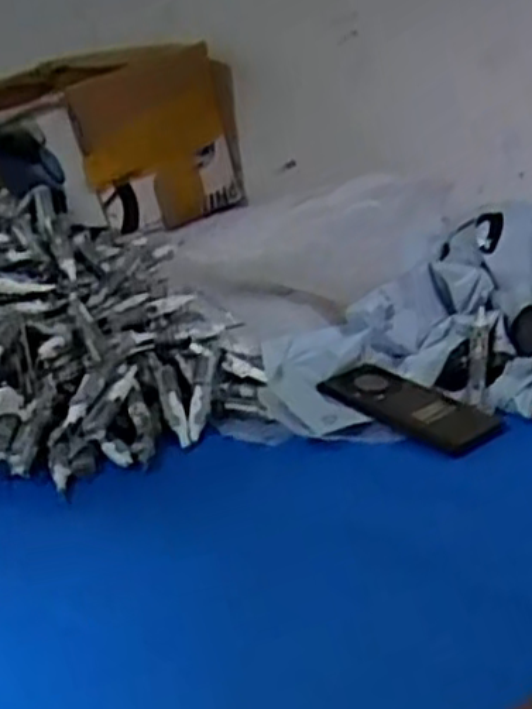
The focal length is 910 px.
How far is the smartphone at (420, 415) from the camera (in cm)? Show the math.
Opposite edges: (330, 376), (487, 441)
Real size across the line of sight ≈ 15.1 cm
Size in the image = √((487 − 330)² + (441 − 376)²) = 170 px
Distance = focal length × real size / size in the image = 910 × 15.1 / 170 = 80.8 cm
